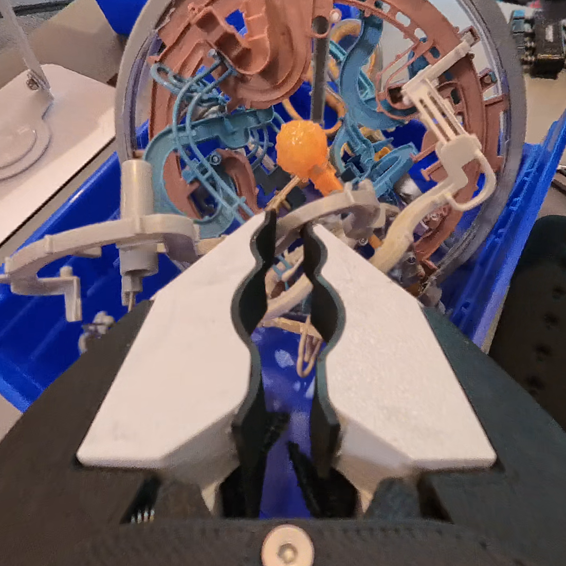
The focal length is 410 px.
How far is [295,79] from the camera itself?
0.191 meters

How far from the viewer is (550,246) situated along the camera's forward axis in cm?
27.2

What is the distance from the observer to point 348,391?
7.4 cm

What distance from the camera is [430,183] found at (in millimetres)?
243

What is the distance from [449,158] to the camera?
0.171m

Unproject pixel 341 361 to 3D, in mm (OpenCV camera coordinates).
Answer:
(11, 15, 81)

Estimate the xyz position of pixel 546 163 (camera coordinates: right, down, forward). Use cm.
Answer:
(13.5, -6.2, 20.6)

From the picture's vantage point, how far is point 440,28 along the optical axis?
0.176 meters

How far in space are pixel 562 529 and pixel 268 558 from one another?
1.54 inches

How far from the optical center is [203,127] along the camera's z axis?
20.0 cm

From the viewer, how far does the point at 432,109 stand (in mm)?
174

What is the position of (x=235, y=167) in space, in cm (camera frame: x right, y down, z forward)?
(-2.4, -6.0, 21.2)

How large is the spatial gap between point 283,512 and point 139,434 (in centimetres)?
19.3

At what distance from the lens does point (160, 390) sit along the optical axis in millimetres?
75
